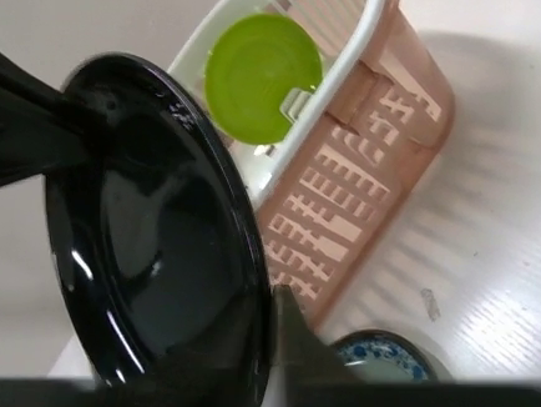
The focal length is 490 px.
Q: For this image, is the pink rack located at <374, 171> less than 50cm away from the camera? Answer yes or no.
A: Yes.
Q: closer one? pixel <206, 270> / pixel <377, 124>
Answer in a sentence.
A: That would be pixel <206, 270>.
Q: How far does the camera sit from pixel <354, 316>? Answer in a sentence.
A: The depth is 45.6cm.
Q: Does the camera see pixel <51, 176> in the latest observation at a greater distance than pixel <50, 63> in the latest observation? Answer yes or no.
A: No.
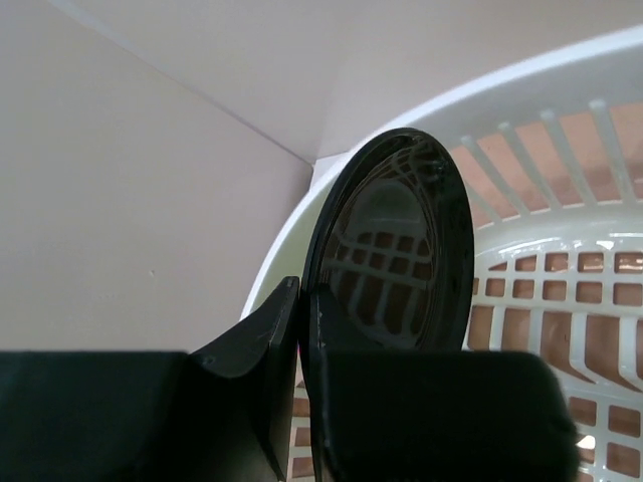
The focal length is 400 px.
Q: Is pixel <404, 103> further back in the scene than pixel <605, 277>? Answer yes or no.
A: Yes.
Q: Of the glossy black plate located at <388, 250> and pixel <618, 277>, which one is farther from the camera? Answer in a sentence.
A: That would be pixel <618, 277>.
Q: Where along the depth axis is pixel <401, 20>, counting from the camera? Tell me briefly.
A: 30.6cm.
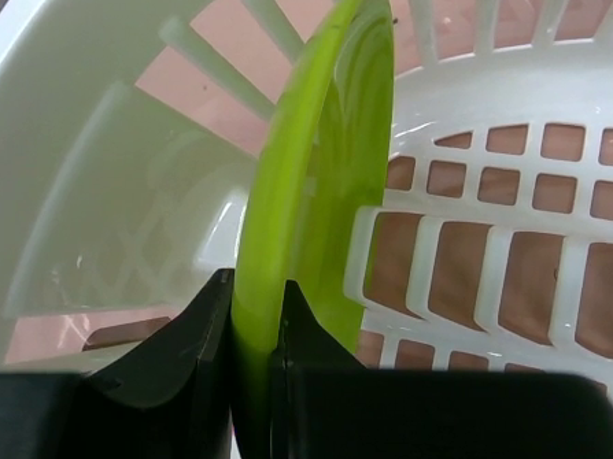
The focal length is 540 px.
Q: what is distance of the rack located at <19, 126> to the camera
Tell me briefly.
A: Depth: 12.3cm.
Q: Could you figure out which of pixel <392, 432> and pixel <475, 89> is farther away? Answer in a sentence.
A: I'd go with pixel <475, 89>.
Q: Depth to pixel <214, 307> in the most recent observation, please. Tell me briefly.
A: Maybe 11.3cm.
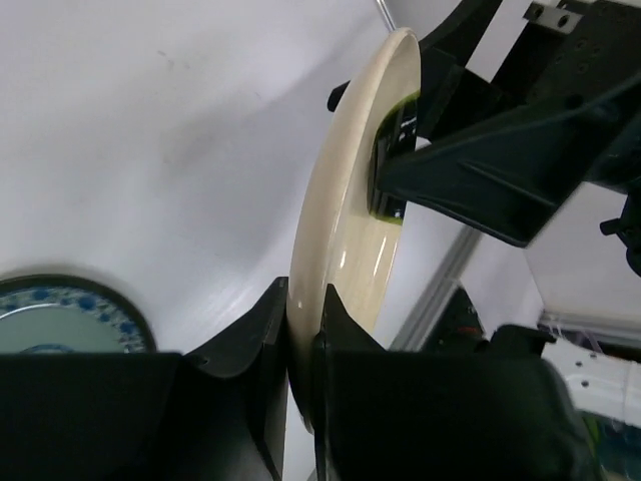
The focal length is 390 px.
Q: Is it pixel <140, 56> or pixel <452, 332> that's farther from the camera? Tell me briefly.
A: Probably pixel <452, 332>.
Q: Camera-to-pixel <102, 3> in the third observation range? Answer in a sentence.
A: The depth is 11.8cm.
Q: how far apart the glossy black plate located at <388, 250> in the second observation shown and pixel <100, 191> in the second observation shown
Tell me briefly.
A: roughly 34.2cm
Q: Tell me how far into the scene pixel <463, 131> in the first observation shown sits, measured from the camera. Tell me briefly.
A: Around 45.5cm.
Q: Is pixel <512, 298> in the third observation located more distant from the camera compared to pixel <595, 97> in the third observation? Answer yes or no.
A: No.
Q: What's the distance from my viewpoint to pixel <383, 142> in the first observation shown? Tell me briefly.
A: About 40.9cm.
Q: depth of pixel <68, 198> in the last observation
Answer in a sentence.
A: I'd estimate 28.4cm.
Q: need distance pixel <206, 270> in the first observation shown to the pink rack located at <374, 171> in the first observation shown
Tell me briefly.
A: Around 27.6cm, point to point.
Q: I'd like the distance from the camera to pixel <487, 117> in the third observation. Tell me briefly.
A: 23.5cm or so.
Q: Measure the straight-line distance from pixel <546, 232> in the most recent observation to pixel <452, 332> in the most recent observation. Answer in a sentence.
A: That's roughly 26.6cm.
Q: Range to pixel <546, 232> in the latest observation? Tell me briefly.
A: 67.5cm from the camera.
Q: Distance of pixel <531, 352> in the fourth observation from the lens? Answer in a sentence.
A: It's 45.4cm away.
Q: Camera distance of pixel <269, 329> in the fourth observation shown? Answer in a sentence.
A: It's 9.6cm away.
